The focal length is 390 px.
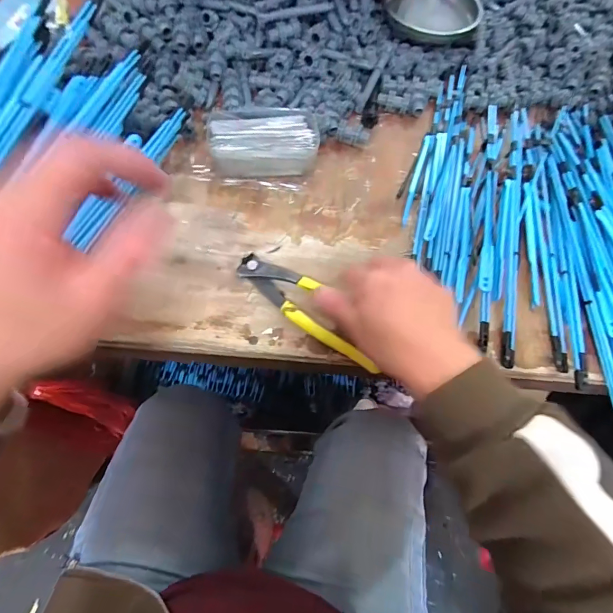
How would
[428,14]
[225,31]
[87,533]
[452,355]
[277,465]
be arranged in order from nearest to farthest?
1. [452,355]
2. [87,533]
3. [225,31]
4. [428,14]
5. [277,465]

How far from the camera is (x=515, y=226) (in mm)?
420

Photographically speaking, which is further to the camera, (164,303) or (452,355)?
(164,303)

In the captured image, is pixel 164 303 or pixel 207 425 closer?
pixel 164 303

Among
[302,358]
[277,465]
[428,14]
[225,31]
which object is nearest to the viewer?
[302,358]

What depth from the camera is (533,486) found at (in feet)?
0.718

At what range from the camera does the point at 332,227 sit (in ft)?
1.403

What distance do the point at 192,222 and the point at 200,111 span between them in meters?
0.173

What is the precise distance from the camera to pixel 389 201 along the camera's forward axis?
450 mm

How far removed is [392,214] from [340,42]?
26.4cm

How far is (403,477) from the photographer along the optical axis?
0.438 metres

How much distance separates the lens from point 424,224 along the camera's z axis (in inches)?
16.72

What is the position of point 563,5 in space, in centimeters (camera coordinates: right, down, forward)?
(35.2, -41.2, 53.4)

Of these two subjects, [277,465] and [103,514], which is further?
[277,465]

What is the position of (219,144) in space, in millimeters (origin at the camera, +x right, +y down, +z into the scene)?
(-95, -176, 423)

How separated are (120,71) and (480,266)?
15.34 inches

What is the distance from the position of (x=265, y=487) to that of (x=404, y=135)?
95.7cm

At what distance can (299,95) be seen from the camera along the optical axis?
50.2 cm

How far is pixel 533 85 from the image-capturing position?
53.5 centimetres

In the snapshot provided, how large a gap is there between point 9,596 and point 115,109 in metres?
1.210

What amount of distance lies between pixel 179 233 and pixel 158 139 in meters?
0.098

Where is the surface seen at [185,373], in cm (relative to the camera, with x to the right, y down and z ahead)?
(-30.3, 16.9, 97.9)

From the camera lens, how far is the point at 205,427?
527 millimetres
